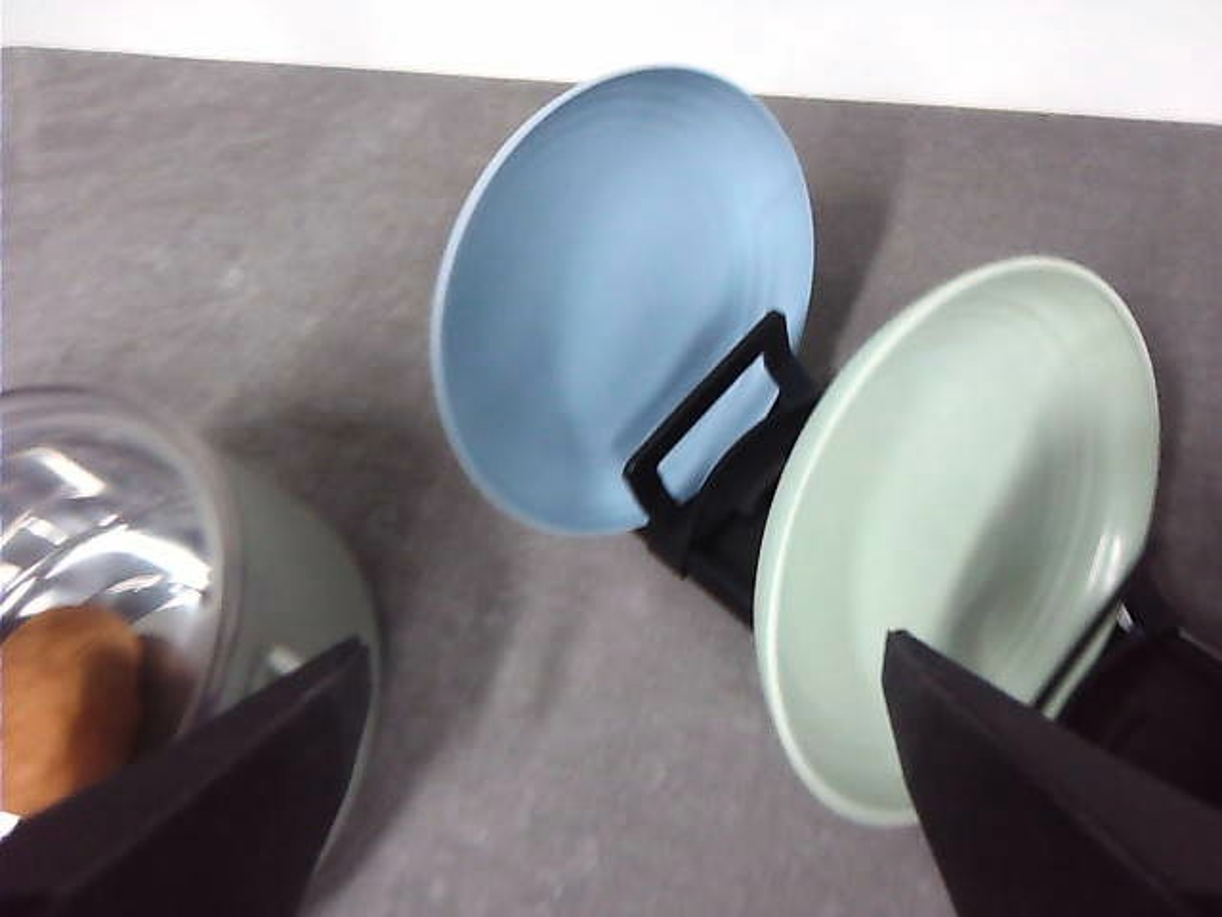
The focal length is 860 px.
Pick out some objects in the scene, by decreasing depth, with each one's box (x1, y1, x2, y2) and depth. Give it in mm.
1. blue plate: [432, 67, 813, 533]; 376 mm
2. brown sponge: [0, 606, 141, 816]; 354 mm
3. light green plate: [754, 258, 1159, 825]; 328 mm
4. metal pot: [0, 388, 380, 749]; 318 mm

